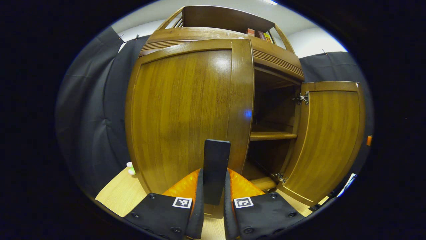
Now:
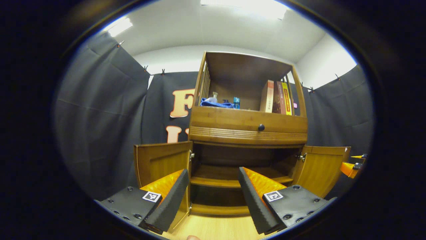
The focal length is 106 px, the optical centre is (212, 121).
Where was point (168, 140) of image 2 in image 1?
hidden
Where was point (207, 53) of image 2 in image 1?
[185, 7]
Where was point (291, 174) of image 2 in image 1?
[291, 127]
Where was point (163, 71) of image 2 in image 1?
[137, 36]
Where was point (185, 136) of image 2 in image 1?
hidden
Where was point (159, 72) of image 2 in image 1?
[133, 38]
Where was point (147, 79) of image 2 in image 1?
[119, 45]
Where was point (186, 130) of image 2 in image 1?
hidden
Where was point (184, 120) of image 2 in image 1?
hidden
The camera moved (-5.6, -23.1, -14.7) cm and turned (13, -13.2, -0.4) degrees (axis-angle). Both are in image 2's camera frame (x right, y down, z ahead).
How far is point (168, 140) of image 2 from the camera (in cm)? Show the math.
Match in image 1: hidden, so can't triangulate
Depth by eye ≈ 94.4 cm
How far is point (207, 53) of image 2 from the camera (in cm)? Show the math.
Match in image 1: (185, 7)
Lens distortion: too large to triangulate
Depth by eye ≈ 57.5 cm
